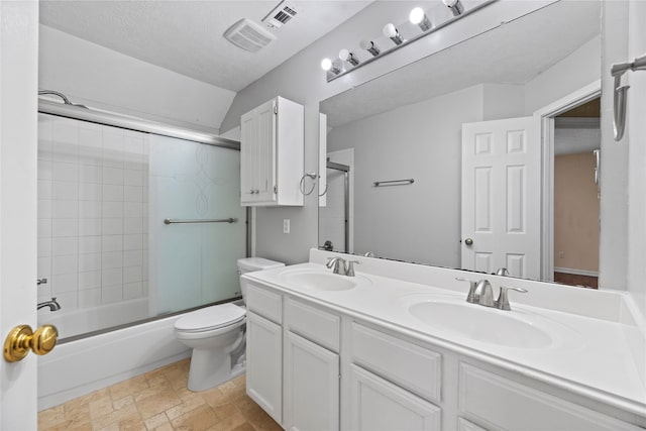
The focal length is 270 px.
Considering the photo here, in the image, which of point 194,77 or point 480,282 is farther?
point 194,77

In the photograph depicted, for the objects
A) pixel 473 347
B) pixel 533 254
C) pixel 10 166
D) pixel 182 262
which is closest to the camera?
pixel 10 166

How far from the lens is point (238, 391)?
5.88ft

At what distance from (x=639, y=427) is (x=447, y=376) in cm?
37

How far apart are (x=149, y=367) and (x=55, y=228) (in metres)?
1.39

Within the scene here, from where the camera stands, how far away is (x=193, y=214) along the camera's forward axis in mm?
2375

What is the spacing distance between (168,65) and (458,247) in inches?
109

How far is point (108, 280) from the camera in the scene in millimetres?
2428

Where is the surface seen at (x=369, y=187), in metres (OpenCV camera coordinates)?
(0.28, -0.17, 1.64)

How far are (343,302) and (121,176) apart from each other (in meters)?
2.41

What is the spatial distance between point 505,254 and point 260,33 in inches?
81.3

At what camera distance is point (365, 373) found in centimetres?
99

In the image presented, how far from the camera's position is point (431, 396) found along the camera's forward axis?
2.71ft

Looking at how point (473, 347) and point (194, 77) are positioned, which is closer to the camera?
point (473, 347)

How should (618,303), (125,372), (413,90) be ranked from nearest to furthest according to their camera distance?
(618,303), (413,90), (125,372)

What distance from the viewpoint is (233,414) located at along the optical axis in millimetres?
1580

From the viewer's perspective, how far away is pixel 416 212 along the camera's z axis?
1.44m

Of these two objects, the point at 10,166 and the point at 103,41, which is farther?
the point at 103,41

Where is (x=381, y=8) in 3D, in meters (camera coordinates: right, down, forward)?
(0.34, -1.22, 1.59)

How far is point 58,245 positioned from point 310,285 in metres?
2.17

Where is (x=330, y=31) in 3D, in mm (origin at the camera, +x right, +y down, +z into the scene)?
(53, -1285, 1893)

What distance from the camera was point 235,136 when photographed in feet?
9.97

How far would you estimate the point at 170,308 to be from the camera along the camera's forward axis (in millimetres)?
2229
